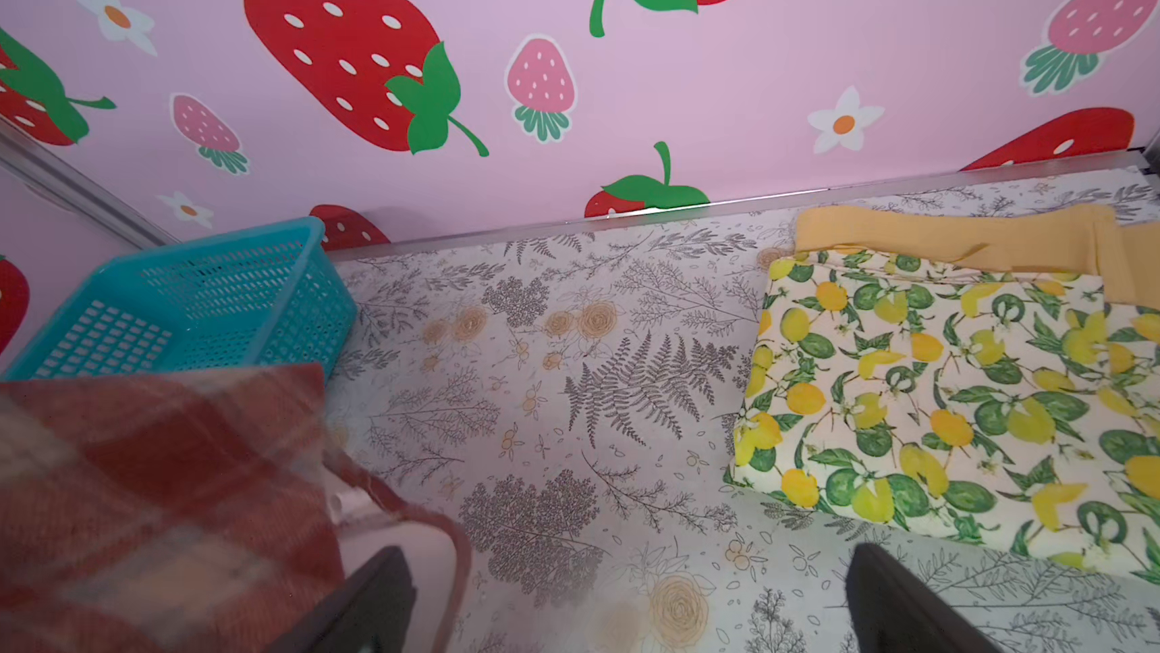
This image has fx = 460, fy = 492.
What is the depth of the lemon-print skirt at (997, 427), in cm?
29.6
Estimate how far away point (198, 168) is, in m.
0.573
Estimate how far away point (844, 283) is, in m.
0.337
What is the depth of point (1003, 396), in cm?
27.8
